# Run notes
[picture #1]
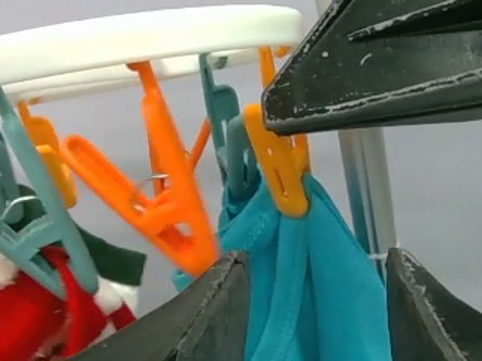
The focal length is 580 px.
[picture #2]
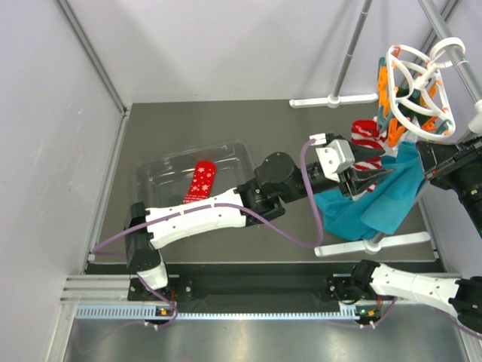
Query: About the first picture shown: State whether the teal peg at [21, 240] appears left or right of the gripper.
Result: left
